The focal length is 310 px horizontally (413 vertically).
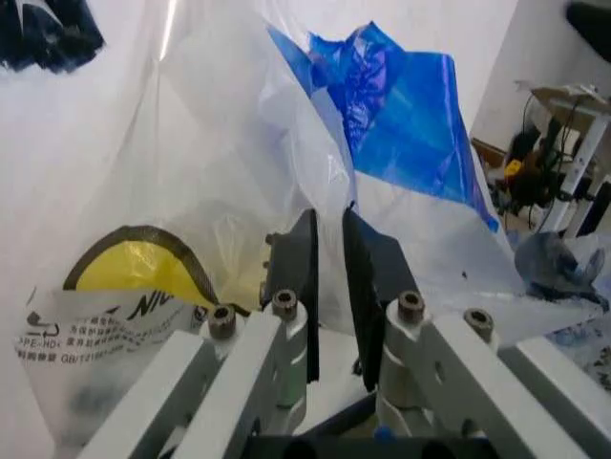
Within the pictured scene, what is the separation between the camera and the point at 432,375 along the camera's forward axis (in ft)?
0.25

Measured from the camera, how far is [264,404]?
0.07 meters

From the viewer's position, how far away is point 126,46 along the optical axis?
218mm

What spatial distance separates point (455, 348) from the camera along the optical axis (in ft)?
0.22

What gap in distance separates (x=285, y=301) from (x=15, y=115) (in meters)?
0.22

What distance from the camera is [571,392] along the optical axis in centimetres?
6.3

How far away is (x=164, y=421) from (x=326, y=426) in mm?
612

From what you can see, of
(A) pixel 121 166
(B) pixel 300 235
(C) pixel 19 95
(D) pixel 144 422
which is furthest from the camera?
(A) pixel 121 166

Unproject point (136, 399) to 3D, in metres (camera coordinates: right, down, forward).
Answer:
(-0.035, 0.027, 0.065)

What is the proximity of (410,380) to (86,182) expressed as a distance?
24.8cm

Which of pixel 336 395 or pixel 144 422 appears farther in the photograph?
pixel 336 395

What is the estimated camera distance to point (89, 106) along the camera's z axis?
0.710 ft

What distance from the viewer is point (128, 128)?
0.24m

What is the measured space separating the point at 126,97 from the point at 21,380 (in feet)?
0.63

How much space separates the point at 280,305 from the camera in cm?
8.7

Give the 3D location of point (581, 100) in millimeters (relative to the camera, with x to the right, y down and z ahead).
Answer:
(1141, -399, 1271)

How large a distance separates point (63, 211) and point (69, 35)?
0.09 metres

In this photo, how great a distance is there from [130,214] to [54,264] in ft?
0.19

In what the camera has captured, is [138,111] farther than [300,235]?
Yes

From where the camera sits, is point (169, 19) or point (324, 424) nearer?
point (169, 19)

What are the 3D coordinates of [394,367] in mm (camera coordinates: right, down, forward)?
(25, 29, 87)

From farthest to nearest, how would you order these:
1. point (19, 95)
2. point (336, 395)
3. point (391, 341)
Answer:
1. point (336, 395)
2. point (19, 95)
3. point (391, 341)

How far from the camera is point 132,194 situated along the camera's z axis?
250mm
